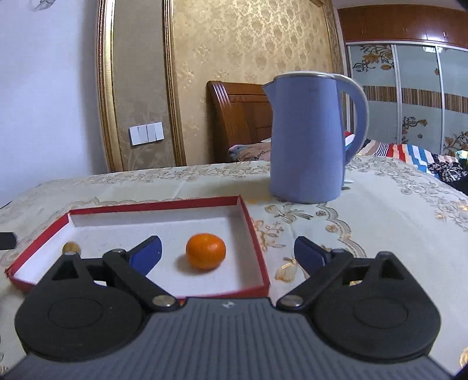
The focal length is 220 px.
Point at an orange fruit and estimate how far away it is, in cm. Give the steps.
Pixel: (205, 250)
Endpoints: (185, 251), (225, 251)
Apparent span = 225 - 185 = 40 px
Actual span ≈ 4.4 cm
Depth = focal length × actual span / apparent span = 220 × 4.4 / 40 = 24.2 cm
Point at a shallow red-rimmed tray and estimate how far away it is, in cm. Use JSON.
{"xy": [99, 230], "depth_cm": 32.3}
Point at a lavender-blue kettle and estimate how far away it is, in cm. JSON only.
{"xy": [311, 156], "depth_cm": 35.3}
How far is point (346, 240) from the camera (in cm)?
25.3
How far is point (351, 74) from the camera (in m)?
2.728
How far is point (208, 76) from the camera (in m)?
1.209
